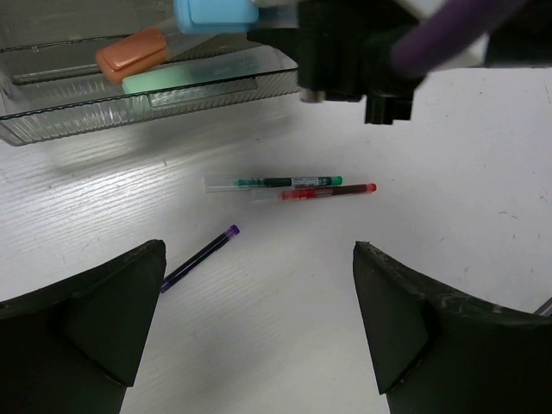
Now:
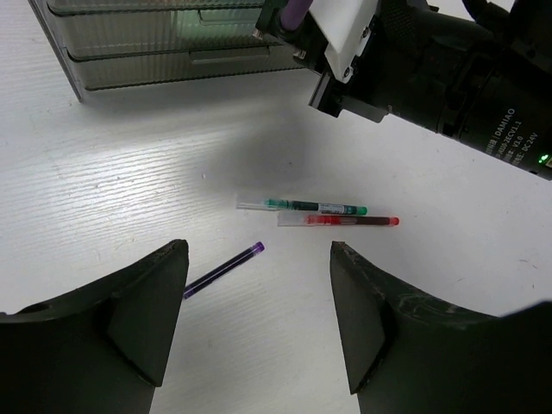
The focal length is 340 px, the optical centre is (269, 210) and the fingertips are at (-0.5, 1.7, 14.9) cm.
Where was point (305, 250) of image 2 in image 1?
[283, 227]
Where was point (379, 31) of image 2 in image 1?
out of view
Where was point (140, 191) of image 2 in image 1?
[99, 186]
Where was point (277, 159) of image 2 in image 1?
[242, 136]
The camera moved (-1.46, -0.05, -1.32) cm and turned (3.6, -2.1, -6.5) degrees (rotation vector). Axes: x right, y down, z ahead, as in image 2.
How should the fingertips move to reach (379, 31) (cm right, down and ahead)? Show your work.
Same point in image 1: out of view, so can't triangulate
Depth ≈ 17.9 cm
Right of the camera = (x − centre x) × depth / focal length = (379 − 269) × 17.9 / 340 = 5.8 cm
Down from the camera = (y − centre y) × depth / focal length = (31 − 210) × 17.9 / 340 = -9.4 cm
From the fingertips = (right, down, depth) − fingertips = (5.8, -9.4, 17.9) − (-0.5, 1.7, 14.9) = (6.3, -11.1, 3.0) cm
Would closing now pinch that exact spot? no
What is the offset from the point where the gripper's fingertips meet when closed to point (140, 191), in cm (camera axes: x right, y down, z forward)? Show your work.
Same point in image 1: (99, 186)
Lens distortion: small
Corrected for the turn = (99, 186) rotated by (-3.6, 2.1, 6.5) degrees = (117, 190)
Disparity in x = 117 − 140 = -23 px
Pixels from centre = 117 − 269 = -152 px
Depth = (focal length × move right − pixels from centre × move ahead) / disparity = (340 × (-1.46) − (-152) × (-1.32)) / (-23) = (-496.4 − 200.64) / (-23) = -697.04 / (-23) = 30.3 cm
Right of the camera = (x − centre x) × depth / focal length = (140 − 269) × 30.3 / 340 = -11.5 cm
Down from the camera = (y − centre y) × depth / focal length = (191 − 210) × 30.3 / 340 = -1.7 cm
From the fingertips = (right, down, depth) − fingertips = (-11.5, -1.7, 30.3) − (-0.5, 1.7, 14.9) = (-11.0, -3.4, 15.4) cm
Would closing now pinch that exact spot? no
